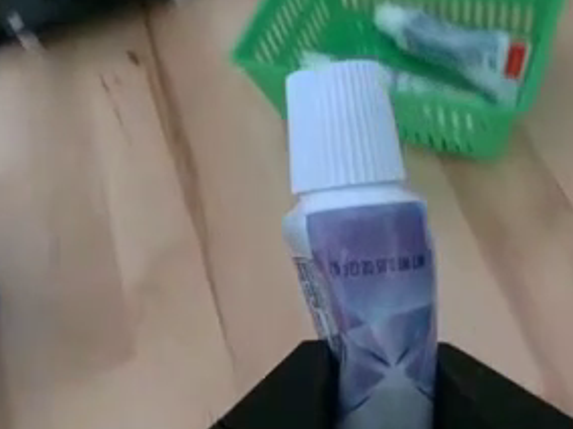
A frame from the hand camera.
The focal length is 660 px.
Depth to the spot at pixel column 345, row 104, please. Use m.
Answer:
0.092
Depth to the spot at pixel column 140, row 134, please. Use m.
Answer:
0.408
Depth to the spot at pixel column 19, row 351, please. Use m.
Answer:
0.346
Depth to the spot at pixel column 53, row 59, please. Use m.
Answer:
0.463
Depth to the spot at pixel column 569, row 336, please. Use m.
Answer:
0.284
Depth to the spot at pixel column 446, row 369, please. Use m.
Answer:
0.090
